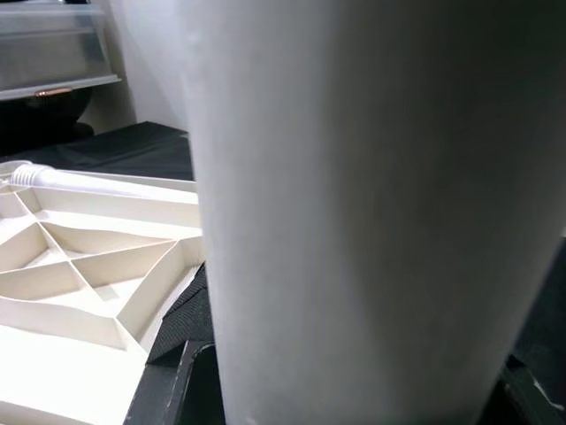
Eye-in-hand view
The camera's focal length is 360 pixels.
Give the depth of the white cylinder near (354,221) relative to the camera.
The camera is 1.8 inches from the white cylinder near (354,221).
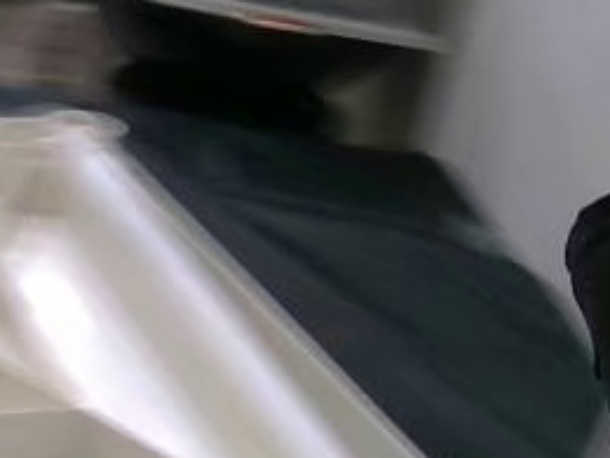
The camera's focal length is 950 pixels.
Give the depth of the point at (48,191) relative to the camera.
The camera is 22.9 inches from the point at (48,191).
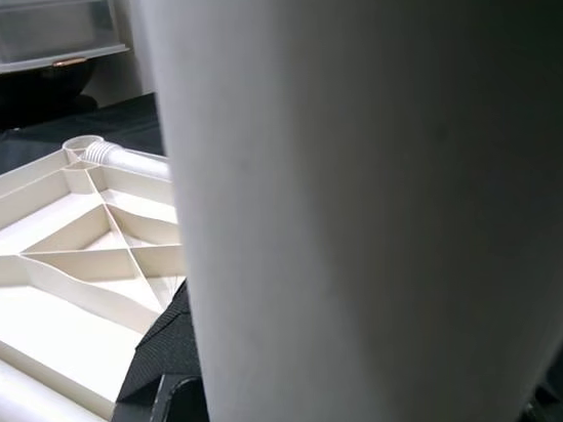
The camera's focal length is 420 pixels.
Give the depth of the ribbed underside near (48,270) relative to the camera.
The camera is 11.8 inches from the ribbed underside near (48,270).
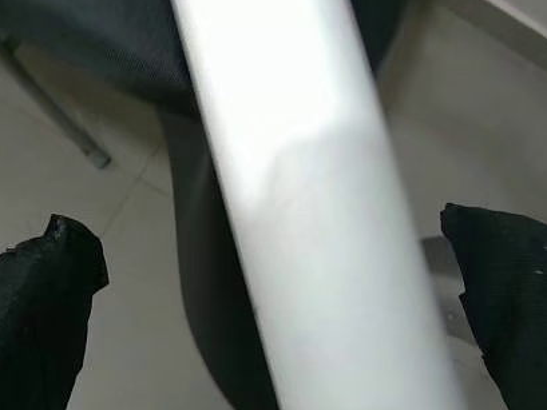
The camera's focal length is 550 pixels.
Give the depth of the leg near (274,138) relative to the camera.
The camera is 3.1 inches from the leg near (274,138).
